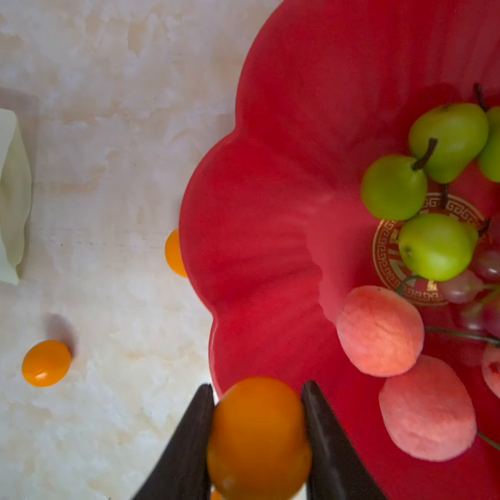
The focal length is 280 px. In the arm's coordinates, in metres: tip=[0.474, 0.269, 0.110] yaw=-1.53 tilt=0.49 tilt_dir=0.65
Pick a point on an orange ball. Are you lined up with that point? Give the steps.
Orange ball: at (260, 436)
Spot straight below the gripper: (256, 398)
Gap right in the image ≈ 0.007 m
Gap up in the image ≈ 0.001 m
Image right, in the arm's axes = (cos(yaw), sin(yaw)) = (cos(-1.53), sin(-1.53)) = (0.041, -0.999)
Image up, in the arm's axes = (-sin(yaw), cos(yaw)) = (0.999, 0.041)
Move = gap right × image right + gap up × image up = 0.007 × (0.041, -0.999) + 0.001 × (0.999, 0.041) = (0.001, -0.007) m
Target = tip + move = (0.474, 0.269) + (0.001, -0.007) = (0.475, 0.262) m
Length of the move = √(0.001² + (-0.007)²) = 0.007 m
Lined up (within 0.02 m)? 0.007 < 0.02, so yes
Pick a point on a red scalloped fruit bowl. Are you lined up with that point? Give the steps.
Red scalloped fruit bowl: at (281, 194)
Spot straight below the gripper: (256, 398)
Gap right in the image ≈ -0.006 m, ignoring height (the point only appears right of the landing spot because of the viewpoint)
Gap up in the image ≈ 0.068 m
Image right, in the arm's axes = (cos(yaw), sin(yaw)) = (cos(-1.53), sin(-1.53)) = (0.041, -0.999)
Image up, in the arm's axes = (-sin(yaw), cos(yaw)) = (0.999, 0.041)
Move = gap right × image right + gap up × image up = -0.006 × (0.041, -0.999) + 0.068 × (0.999, 0.041) = (0.068, 0.009) m
Target = tip + move = (0.474, 0.269) + (0.068, 0.009) = (0.542, 0.278) m
Length of the move = √(0.068² + 0.009²) = 0.069 m
Lined up (within 0.02 m)? 0.069 ≥ 0.02, so no
